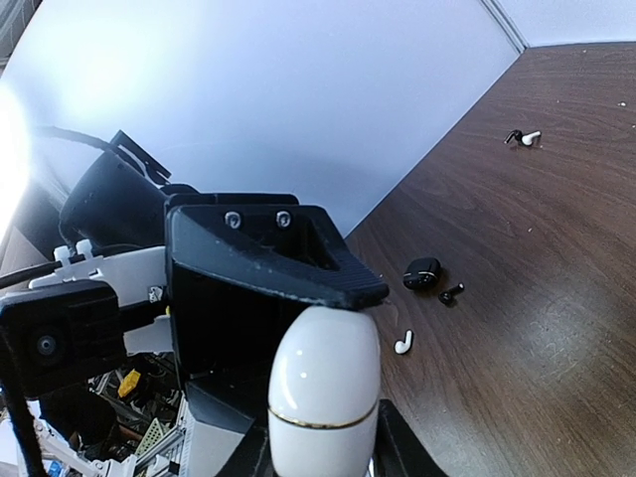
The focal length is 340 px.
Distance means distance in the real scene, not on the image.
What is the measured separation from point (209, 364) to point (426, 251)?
15.53 inches

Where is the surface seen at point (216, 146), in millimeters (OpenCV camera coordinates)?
(-220, -185, 654)

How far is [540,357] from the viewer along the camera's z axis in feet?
0.800

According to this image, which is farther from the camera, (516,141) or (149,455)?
(149,455)

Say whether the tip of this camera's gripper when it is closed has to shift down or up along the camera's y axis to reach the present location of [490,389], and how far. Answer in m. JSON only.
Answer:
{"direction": "down", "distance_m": 0.087}

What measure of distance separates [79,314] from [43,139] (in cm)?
79.9

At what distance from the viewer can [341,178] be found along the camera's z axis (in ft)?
2.340

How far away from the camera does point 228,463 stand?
6.1 cm

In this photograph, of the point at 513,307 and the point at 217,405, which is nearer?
the point at 217,405

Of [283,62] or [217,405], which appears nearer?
[217,405]

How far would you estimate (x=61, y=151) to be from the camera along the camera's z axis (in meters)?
0.605

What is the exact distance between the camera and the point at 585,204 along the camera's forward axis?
0.956 ft

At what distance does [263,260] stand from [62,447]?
3.273ft

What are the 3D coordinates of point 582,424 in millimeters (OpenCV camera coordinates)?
(197, 143, 174)

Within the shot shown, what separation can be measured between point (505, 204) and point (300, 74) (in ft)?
1.511

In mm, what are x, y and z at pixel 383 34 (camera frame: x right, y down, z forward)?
(126, -423, 612)

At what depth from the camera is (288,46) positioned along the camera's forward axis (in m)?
0.599

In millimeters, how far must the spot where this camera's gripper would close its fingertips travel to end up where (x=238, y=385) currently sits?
51

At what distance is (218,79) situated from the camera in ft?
1.985

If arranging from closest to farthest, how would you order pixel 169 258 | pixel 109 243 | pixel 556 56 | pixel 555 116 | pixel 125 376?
pixel 169 258, pixel 109 243, pixel 555 116, pixel 556 56, pixel 125 376

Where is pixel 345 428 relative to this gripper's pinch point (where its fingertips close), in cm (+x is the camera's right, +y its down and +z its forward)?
(0.3, -1.4, -2.9)

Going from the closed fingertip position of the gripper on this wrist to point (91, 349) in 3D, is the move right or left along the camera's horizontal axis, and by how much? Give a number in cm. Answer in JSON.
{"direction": "left", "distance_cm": 8.7}

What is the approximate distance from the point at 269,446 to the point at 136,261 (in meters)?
0.100

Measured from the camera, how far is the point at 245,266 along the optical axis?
0.304 feet

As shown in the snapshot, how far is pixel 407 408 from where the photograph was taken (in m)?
0.320

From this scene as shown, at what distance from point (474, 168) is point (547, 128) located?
139 millimetres

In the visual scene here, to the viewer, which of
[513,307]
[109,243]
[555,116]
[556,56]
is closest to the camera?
[109,243]
